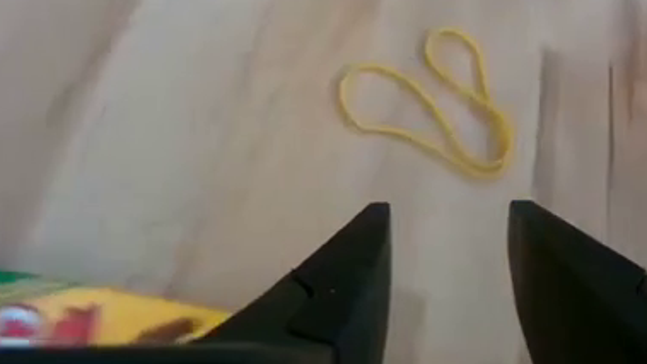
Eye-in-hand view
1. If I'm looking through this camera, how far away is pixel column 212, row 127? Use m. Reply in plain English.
Looks like 0.214 meters.
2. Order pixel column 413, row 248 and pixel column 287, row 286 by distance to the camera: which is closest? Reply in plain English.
Pixel column 287, row 286 is nearer.
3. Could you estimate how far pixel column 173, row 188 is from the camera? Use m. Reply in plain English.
0.206 meters or so.
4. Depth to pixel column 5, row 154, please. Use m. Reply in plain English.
It's roughly 0.194 meters from the lens.
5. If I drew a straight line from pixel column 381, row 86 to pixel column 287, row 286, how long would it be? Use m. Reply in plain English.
Close to 0.177 meters.
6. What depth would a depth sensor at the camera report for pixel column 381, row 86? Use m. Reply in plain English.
It's about 0.241 meters away.
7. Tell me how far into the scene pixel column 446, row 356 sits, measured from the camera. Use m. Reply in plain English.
It's 0.219 meters away.
